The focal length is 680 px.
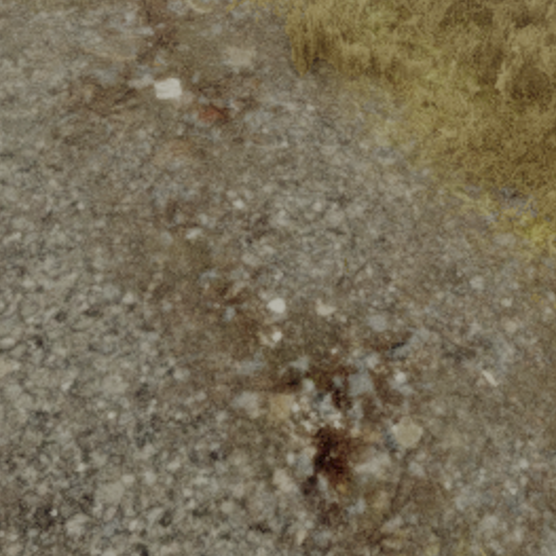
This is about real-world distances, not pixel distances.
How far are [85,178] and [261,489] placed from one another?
1746mm

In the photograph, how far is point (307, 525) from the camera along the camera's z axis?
9.02 ft

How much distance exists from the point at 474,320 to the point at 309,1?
2261 millimetres

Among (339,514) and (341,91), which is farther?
(341,91)

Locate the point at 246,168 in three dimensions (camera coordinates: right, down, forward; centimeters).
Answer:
(-14, -58, 357)

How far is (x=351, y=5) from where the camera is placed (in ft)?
13.7

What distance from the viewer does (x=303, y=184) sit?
3521 millimetres

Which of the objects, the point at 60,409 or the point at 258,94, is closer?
the point at 60,409

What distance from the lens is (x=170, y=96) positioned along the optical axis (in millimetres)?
3791

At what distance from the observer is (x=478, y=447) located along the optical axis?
9.43 ft

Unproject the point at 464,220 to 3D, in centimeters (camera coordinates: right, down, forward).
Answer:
(99, -30, 342)

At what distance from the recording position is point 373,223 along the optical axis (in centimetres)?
341

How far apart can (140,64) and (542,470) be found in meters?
2.97

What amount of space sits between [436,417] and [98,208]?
1882mm

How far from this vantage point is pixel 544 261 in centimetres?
331

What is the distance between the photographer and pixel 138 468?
9.41ft

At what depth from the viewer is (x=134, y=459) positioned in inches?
114

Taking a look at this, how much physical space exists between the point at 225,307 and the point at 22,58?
1873 mm

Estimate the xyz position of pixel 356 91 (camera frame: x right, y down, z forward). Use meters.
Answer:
(0.47, -1.08, 3.83)

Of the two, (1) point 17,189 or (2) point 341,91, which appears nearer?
(1) point 17,189

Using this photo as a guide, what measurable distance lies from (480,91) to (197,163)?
5.62 feet

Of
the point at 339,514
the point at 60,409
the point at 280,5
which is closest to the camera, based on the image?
the point at 339,514

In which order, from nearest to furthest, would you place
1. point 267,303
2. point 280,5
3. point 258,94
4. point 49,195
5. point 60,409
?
point 60,409
point 267,303
point 49,195
point 258,94
point 280,5
